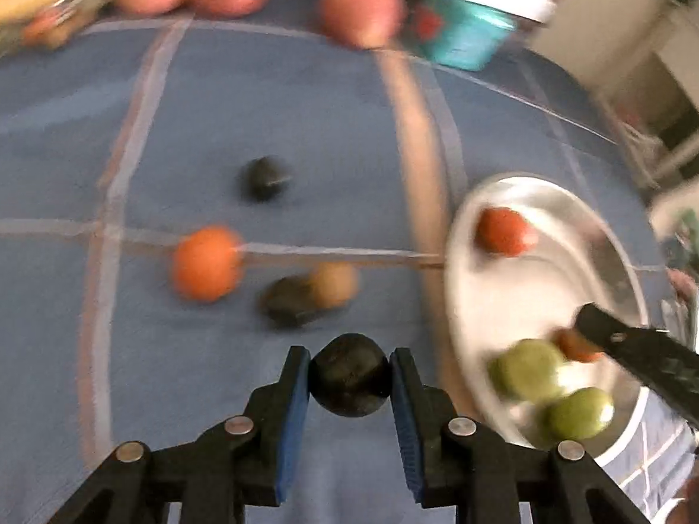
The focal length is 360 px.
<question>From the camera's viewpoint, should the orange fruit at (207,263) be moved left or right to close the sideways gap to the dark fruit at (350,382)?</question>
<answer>Right</answer>
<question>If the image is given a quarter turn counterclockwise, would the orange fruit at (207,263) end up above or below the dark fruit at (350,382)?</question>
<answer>Below</answer>
